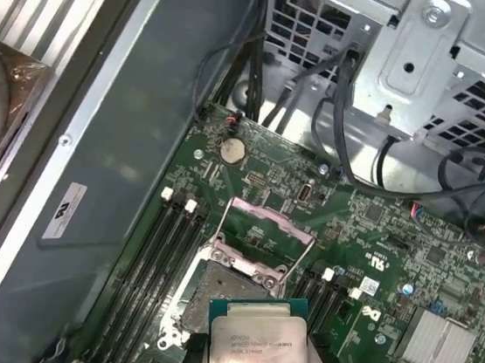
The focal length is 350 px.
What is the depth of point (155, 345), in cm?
27.0
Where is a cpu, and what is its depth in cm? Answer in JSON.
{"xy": [258, 358], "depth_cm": 15.2}
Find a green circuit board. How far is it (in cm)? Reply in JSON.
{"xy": [342, 222], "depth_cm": 27.5}
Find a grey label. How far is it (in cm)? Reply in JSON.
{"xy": [65, 210], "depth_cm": 16.7}
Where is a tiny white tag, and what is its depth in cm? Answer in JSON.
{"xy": [370, 284], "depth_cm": 27.1}
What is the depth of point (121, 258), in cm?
27.4
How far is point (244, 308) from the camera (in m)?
0.158
